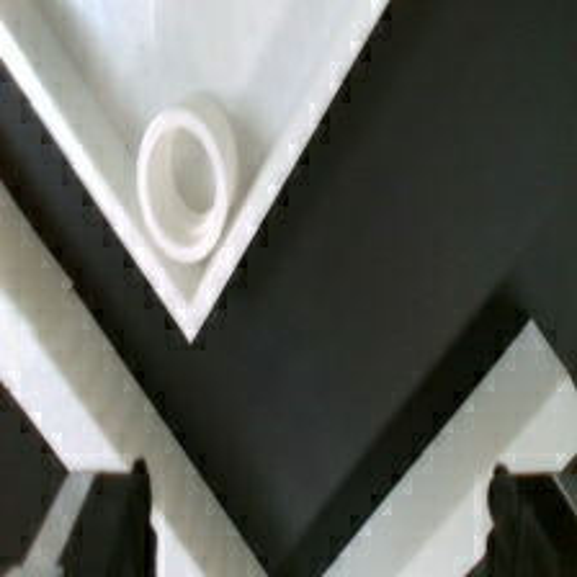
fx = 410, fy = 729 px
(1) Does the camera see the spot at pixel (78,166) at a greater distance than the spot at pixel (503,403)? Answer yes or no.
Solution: no
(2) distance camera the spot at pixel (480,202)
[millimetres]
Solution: 176
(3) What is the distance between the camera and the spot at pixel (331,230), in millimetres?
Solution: 180
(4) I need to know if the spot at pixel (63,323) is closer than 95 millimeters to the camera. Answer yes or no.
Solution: no
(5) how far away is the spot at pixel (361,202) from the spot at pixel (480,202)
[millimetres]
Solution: 51
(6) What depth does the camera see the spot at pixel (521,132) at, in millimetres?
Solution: 169
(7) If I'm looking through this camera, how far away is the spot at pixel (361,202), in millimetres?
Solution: 177
